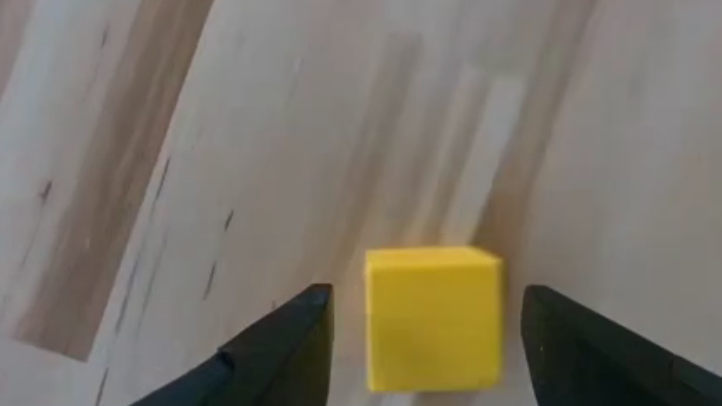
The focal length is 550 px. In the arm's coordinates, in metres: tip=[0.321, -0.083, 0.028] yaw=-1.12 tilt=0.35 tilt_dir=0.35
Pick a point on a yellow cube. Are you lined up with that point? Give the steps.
Yellow cube: pixel (432, 319)
Going straight down, the gripper lands at: (430, 301)
Gap right in the picture ≈ 0.000 m
Gap up in the picture ≈ -0.004 m
Picture right, in the arm's axes = (cos(yaw), sin(yaw)) = (cos(-1.12), sin(-1.12)) = (0.436, -0.900)
Picture up, in the arm's axes = (-sin(yaw), cos(yaw)) = (0.900, 0.436)
Move = gap right × picture right + gap up × picture up = 0.000 × (0.436, -0.900) + (-0.004) × (0.900, 0.436) = (-0.004, -0.002) m
Goal = tip + move = (0.321, -0.083) + (-0.004, -0.002) = (0.317, -0.085) m
Length of the move = √((-0.004)² + (-0.002)²) = 0.004 m
Lined up (within 0.02 m)? 0.004 < 0.02, so yes
